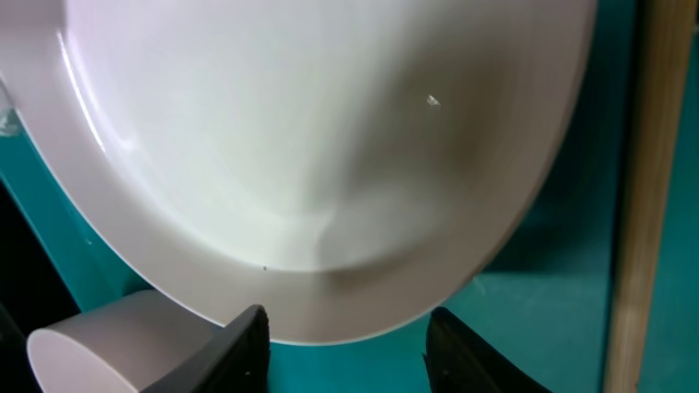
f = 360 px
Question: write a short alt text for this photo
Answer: a glossy white dish on a teal surface, seen from above with two dark gripper fingers at the bottom edge.

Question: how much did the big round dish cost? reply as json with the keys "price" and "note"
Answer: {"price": null, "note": "can't tell the price from a photo"}

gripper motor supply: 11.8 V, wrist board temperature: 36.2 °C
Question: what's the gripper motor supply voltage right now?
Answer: 11.8 V

Question: how far is it the point @ (655, 197) to point (283, 18)
Roughly is fine.
Answer: Approx. 11 centimeters.

Question: What's the z-distance of point (102, 324) from the camera? Roughly is fine.
Answer: Approx. 15 centimeters.

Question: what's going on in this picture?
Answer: a gripper's two dark fingers are near the rim of a large white dish on a teal surface, with a white cup-like object at the lower left and a long wooden strip on the right.

Question: Find the depth of the point @ (655, 197). Roughly is fine.
Answer: Approx. 8 centimeters.

Question: Could you estimate how far point (355, 360) is from the camera? Roughly is fine.
Answer: Approx. 14 centimeters.

